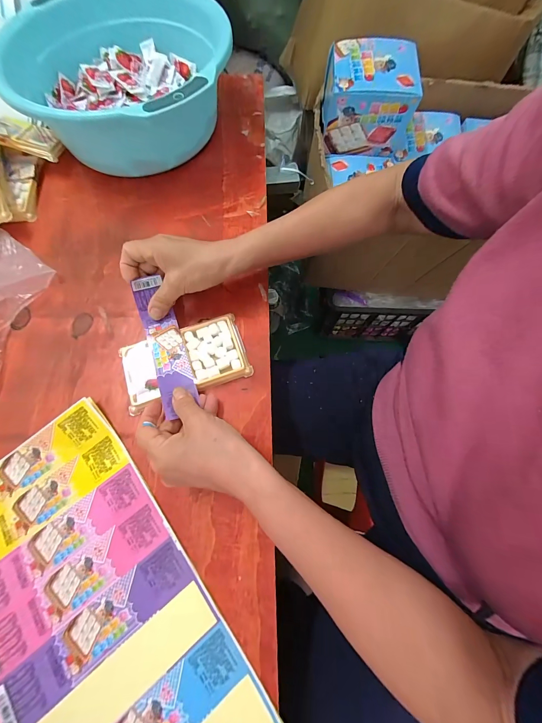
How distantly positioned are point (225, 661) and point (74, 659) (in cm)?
12.3

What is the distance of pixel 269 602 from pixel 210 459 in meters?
0.146

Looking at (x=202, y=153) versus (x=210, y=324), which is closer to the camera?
(x=210, y=324)

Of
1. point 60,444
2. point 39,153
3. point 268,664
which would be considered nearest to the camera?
point 268,664

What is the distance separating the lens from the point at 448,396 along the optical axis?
244mm

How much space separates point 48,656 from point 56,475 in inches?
5.49

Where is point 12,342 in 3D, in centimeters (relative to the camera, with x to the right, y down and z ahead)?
(-30.9, -2.5, 32.5)

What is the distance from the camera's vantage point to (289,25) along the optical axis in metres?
0.788

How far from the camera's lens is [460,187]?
0.233m

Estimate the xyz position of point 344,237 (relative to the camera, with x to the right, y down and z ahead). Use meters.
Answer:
(0.083, -0.145, 0.322)

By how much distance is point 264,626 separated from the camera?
264mm

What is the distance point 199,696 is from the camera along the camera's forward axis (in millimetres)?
249

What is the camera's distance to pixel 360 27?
641 millimetres

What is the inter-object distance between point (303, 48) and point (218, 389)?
39.18 inches

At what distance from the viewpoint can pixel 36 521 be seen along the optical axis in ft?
0.906

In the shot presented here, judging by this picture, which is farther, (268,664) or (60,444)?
(60,444)

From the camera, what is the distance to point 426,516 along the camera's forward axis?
0.299m

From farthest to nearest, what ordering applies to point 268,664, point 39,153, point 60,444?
1. point 39,153
2. point 60,444
3. point 268,664

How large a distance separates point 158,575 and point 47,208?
0.476m

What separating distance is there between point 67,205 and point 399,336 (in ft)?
3.145

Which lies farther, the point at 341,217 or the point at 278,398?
the point at 278,398

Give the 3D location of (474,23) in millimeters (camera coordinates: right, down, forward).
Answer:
(474, -796, 632)

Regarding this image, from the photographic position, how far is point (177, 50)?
16.22 inches
